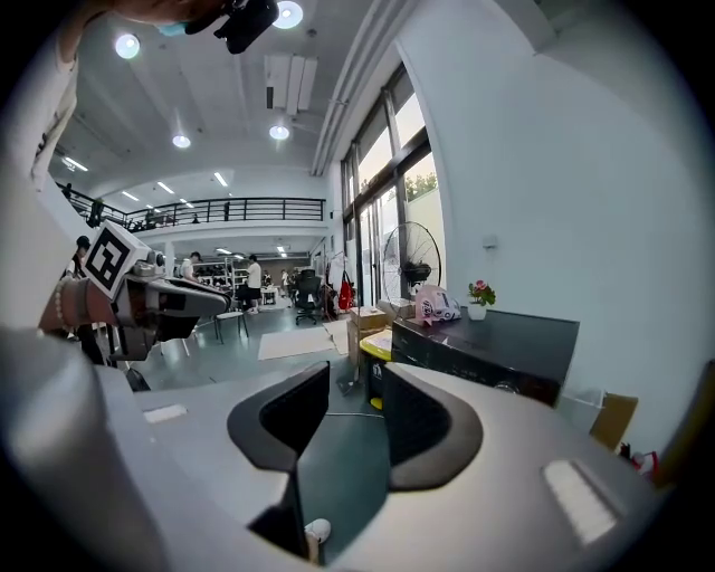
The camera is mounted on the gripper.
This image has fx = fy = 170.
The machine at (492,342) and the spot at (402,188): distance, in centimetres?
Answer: 231.6 cm
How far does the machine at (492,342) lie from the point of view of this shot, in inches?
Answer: 14.6 in
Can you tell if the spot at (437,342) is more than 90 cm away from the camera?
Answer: No
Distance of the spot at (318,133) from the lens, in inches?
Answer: 139.6 in
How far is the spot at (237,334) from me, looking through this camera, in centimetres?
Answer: 260.1 cm
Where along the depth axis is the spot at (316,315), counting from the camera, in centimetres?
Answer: 366.7 cm
